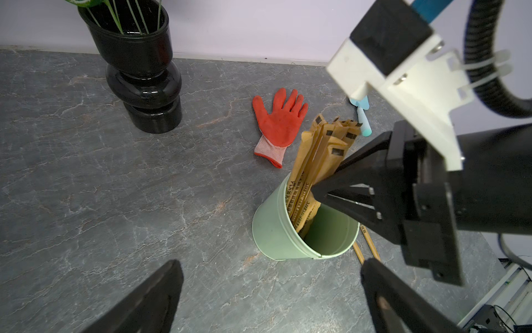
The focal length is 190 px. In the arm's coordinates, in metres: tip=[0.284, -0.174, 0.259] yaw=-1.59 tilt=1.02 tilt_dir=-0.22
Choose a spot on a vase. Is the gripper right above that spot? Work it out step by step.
Vase: pixel (143, 75)
Going straight down, the gripper lands at: (220, 275)
Offset right in the image ≈ -0.147 m
Offset up in the image ≈ 0.225 m
Image right, in the arm's axes = (cos(yaw), sin(yaw)) = (cos(-1.59), sin(-1.59)) = (-0.019, -1.000)
Image up, in the arm's axes = (-sin(yaw), cos(yaw)) = (1.000, -0.019)
Move = offset right · image right + offset up · image up = -0.147 · (-0.019, -1.000) + 0.225 · (1.000, -0.019) = (0.228, 0.143) m
Target = tip + move = (0.284, -0.174) + (0.228, 0.143) = (0.512, -0.031) m
Distance to move = √(0.228² + 0.143²) = 0.269 m
Lined up (within 0.02 m)? 0.269 ≥ 0.02, so no
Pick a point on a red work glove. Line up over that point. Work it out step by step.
Red work glove: pixel (279, 124)
Going straight down, the gripper lands at: (220, 275)
Offset right in the image ≈ 0.100 m
Offset up in the image ≈ 0.298 m
Image right, in the arm's axes = (cos(yaw), sin(yaw)) = (cos(-1.59), sin(-1.59)) = (-0.019, -1.000)
Image up, in the arm's axes = (-sin(yaw), cos(yaw)) = (1.000, -0.019)
Move = offset right · image right + offset up · image up = 0.100 · (-0.019, -1.000) + 0.298 · (1.000, -0.019) = (0.296, -0.106) m
Target = tip + move = (0.284, -0.174) + (0.296, -0.106) = (0.580, -0.280) m
Distance to move = √(0.296² + (-0.106)²) = 0.314 m
Lined up before moving (within 0.02 m)? 0.314 ≥ 0.02, so no
